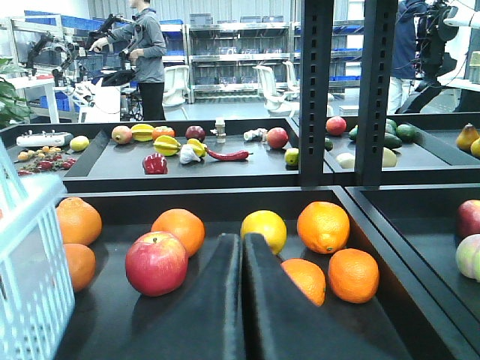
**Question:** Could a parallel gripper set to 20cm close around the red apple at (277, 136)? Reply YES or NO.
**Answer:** YES

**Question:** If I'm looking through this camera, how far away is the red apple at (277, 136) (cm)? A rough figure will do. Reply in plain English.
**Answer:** The depth of the red apple at (277, 136) is 138cm.

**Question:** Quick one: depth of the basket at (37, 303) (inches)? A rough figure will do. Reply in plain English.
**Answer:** In this image, the depth of the basket at (37, 303) is roughly 16in.

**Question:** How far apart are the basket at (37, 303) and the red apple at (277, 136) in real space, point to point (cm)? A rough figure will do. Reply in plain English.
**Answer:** The red apple at (277, 136) lies at a distance from the basket at (37, 303) of about 107cm.

